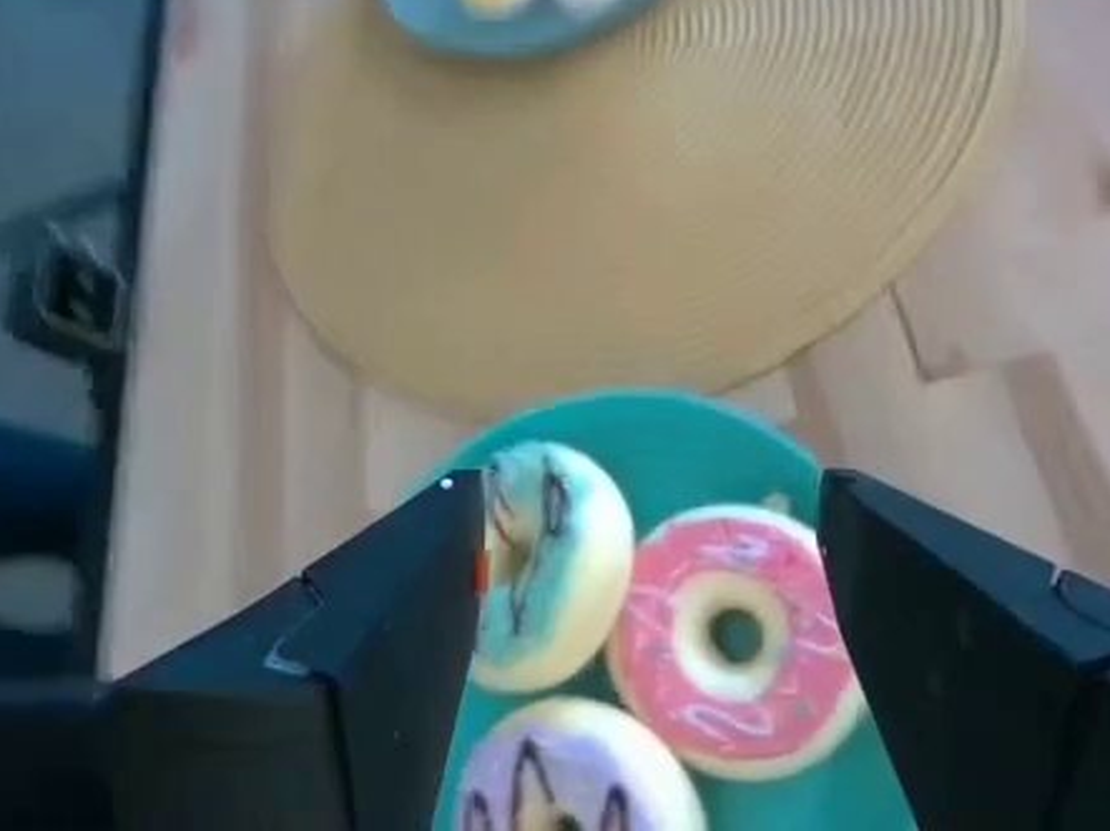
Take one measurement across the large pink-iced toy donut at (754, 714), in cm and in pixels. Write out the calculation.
Actual size ≈ 8.1 cm
Edge pixels: (684, 513), (765, 779)
Size in the image = √((765 − 684)² + (779 − 513)²) = 278 px
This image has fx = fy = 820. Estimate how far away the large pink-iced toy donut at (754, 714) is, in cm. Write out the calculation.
Distance = focal length × actual size / size in the image = 820 × 8.1 / 278 = 23.9 cm
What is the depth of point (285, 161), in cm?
43.2
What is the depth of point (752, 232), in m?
0.325
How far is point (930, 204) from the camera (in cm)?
30.5
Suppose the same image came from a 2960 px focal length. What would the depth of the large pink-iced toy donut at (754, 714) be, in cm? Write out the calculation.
Distance = focal length × actual size / size in the image = 2960 × 8.1 / 278 = 86.2 cm
